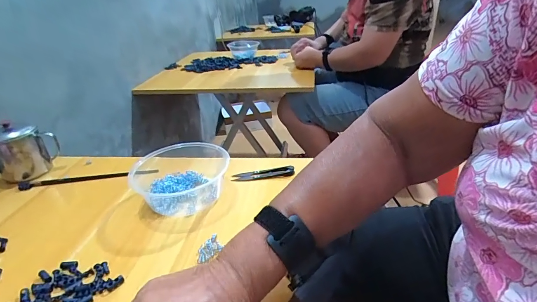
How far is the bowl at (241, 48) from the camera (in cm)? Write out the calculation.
Endpoints: (226, 45), (259, 43)
Real size ≈ 14.3 cm
Size in the image = sqrt((259 - 226)^2 + (45 - 43)^2) = 33 px
Focal length ≈ 320 px
Distance from the camera = focal length * real size / size in the image = 320 * 14.3 / 33 = 138.7 cm
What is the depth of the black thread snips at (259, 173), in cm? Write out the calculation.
Endpoints: (233, 179), (294, 170)
Real size ≈ 10.4 cm
Size in the image = sqrt((294 - 233)^2 + (179 - 170)^2) = 62 px
Distance from the camera = focal length * real size / size in the image = 320 * 10.4 / 62 = 53.7 cm
